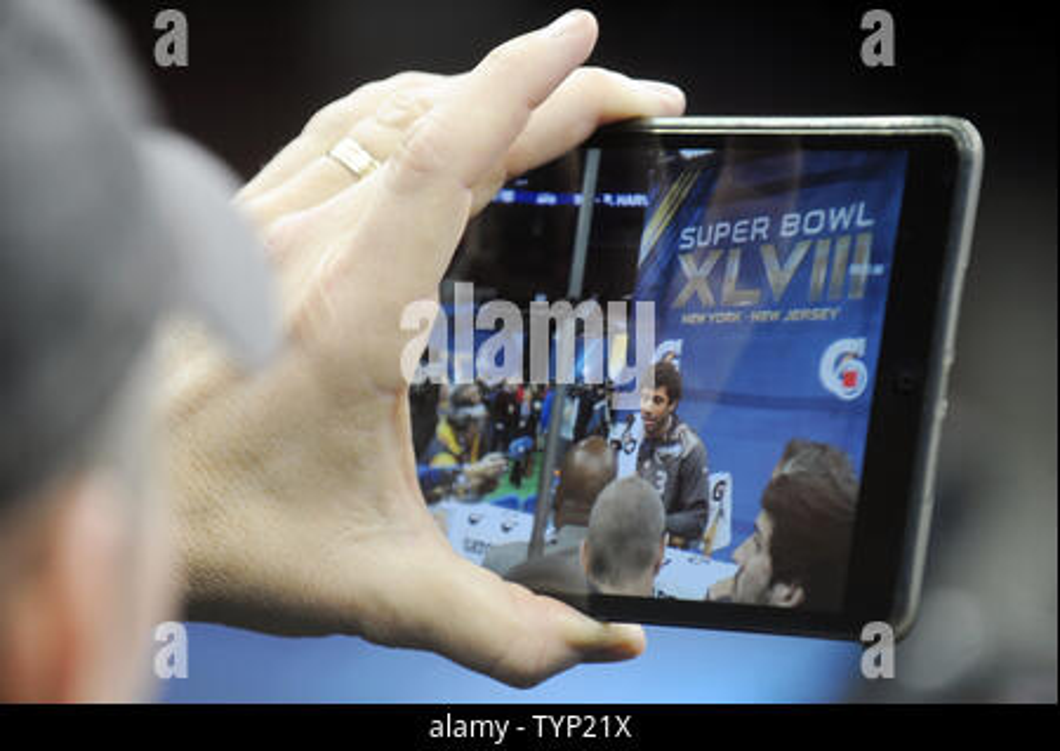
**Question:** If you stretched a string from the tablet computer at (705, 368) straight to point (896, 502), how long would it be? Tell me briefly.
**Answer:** Straight-line distance, the tablet computer at (705, 368) to point (896, 502): 6.7 cm.

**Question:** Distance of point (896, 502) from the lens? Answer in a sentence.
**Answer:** Seen from the camera, point (896, 502) lies at a depth of 44.6 cm.

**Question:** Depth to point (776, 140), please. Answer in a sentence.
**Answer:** Point (776, 140) lies at roughly 45.5 cm from the camera.

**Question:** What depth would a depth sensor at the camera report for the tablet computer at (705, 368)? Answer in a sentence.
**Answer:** In this image, the depth of the tablet computer at (705, 368) is roughly 46.1 cm.

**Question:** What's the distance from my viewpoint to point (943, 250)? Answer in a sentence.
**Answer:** Measured from the camera, point (943, 250) is 43.9 cm away.

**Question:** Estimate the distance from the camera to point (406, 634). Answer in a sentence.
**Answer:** In camera coordinates, point (406, 634) has a depth of 45.7 cm.

